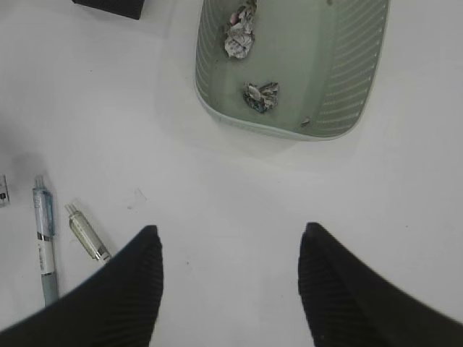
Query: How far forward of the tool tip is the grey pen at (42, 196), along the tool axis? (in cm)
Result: 21.1
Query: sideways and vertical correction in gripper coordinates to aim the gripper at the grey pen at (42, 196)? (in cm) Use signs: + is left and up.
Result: (+18.1, -10.6)
